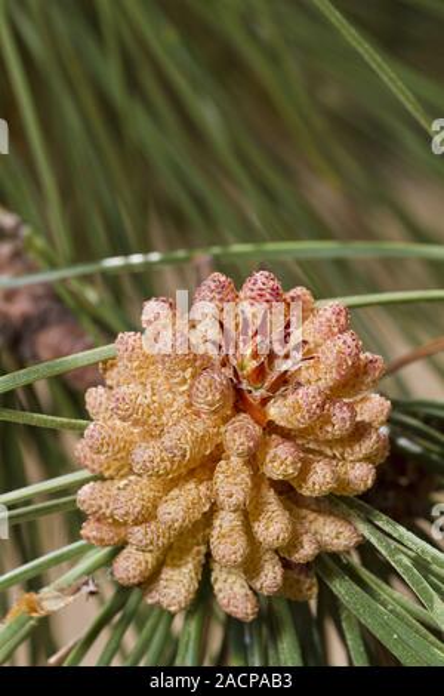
the pine cone_width	5 centimeters
